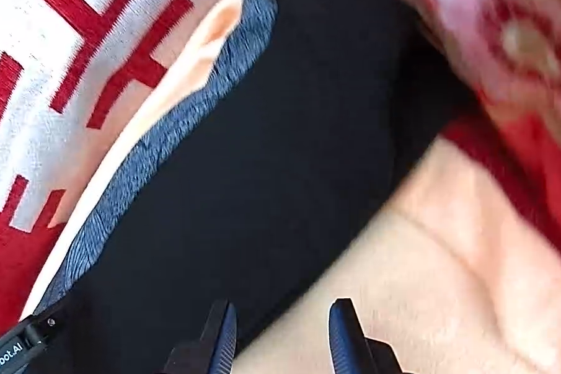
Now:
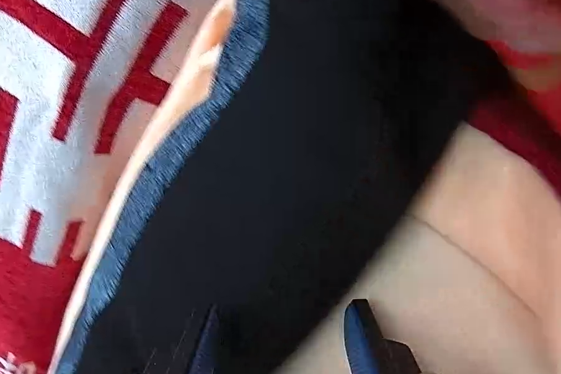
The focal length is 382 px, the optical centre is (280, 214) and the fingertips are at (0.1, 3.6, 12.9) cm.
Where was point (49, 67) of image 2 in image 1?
[58, 39]
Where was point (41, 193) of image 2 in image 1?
[30, 161]
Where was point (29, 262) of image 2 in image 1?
[7, 227]
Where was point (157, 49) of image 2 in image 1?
[160, 36]
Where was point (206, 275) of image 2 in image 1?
[192, 257]
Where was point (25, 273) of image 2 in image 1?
[2, 238]
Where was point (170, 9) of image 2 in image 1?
[178, 0]
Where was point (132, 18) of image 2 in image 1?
[144, 3]
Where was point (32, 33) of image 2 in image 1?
[46, 5]
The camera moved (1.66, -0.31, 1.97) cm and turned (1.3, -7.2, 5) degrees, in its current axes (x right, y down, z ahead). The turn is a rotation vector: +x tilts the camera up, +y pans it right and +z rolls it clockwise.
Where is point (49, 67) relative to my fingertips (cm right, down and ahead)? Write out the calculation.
In image 1: (58, 39)
Lens distortion: significant, but it mostly cancels in the depth
With the camera's turn undone = (58, 39) rotated by (-1.3, 7.2, -5) degrees = (107, 76)
Parallax in x = 107 - 49 = 58 px
Pixels from centre = 107 - 280 = -173 px
Depth = (focal length * move right - pixels from centre * move ahead) / parallax = (382 * 1.66 - (-173) * 1.97) / 58 = (634.12 - (-340.81)) / 58 = 974.93 / 58 = 16.8 cm
Right of the camera: about -12.5 cm
Down from the camera: about -8.0 cm
From the fingertips = (right, down, depth) - fingertips = (-12.5, -8.0, 16.8) - (0.1, 3.6, 12.9) = (-12.6, -11.6, 3.9) cm
Between the fingers? no
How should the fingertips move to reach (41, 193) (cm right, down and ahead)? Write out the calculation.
In image 1: (30, 161)
Lens distortion: too large to triangulate
Estimated depth: about 23.1 cm
Right of the camera: about -16.8 cm
Down from the camera: about -1.5 cm
From the fingertips = (right, down, depth) - fingertips = (-16.8, -1.5, 23.1) - (0.1, 3.6, 12.9) = (-16.9, -5.1, 10.2) cm
Between the fingers? no
